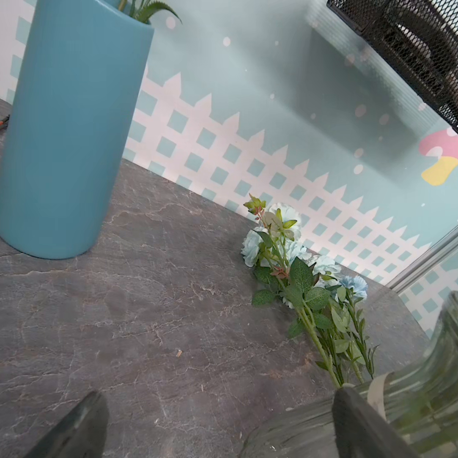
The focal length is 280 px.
Input: Estimate the straight-line distance from the gripper tips to the vase seen at (83, 64). (Unit: cm)
Output: 20.8 cm
